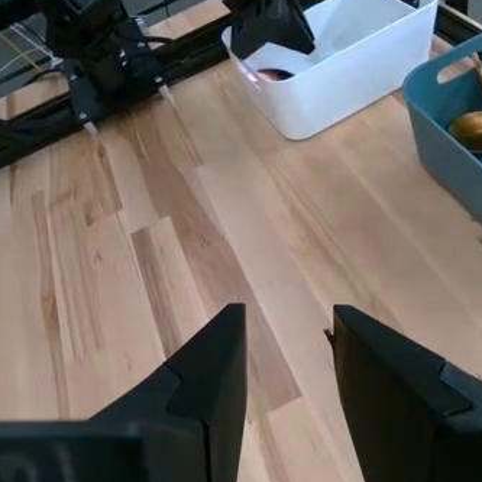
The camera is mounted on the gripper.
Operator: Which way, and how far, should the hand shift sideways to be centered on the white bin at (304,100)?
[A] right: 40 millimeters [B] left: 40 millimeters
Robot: [A] right: 40 millimeters
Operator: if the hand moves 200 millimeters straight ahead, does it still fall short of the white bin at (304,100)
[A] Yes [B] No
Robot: [A] Yes
